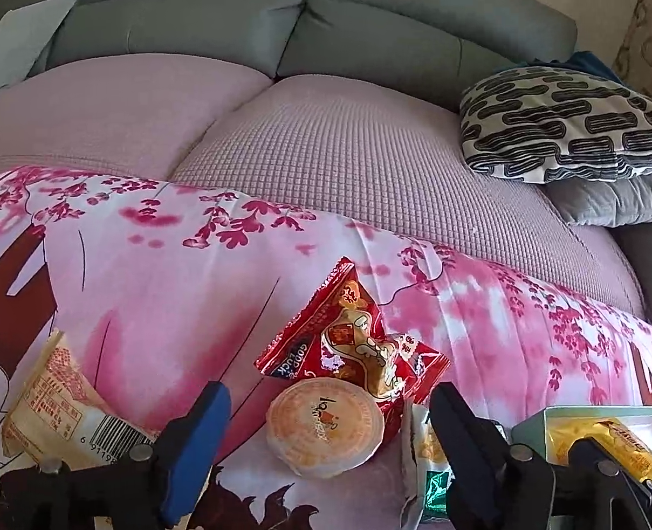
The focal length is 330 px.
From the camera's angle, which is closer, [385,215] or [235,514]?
[235,514]

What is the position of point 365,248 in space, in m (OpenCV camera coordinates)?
(0.030, -0.012, 0.250)

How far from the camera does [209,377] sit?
153 mm

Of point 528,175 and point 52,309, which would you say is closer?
point 52,309

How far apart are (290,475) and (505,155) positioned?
44.3 centimetres

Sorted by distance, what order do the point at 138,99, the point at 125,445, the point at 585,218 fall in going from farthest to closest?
the point at 138,99, the point at 585,218, the point at 125,445

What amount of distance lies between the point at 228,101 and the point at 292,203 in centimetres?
35.2

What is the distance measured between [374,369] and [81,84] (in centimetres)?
71.2

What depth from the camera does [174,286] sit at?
184 mm

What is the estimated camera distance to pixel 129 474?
0.194 ft

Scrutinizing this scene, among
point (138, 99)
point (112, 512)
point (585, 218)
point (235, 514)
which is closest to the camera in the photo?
point (112, 512)

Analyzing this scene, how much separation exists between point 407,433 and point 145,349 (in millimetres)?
139

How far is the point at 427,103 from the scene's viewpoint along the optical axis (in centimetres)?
65.5

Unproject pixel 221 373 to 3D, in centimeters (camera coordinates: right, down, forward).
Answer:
(-5.4, 5.5, 15.7)

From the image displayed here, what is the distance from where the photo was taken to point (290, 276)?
0.694 ft

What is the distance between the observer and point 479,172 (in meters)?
0.40

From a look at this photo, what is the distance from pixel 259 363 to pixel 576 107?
1.675 feet

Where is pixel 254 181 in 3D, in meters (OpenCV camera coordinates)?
(-0.067, -0.080, 0.304)

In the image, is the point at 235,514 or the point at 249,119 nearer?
the point at 235,514

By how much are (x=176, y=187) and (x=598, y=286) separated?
505 mm

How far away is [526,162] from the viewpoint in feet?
1.23

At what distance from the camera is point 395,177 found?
13.48 inches

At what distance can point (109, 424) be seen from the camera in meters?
0.09
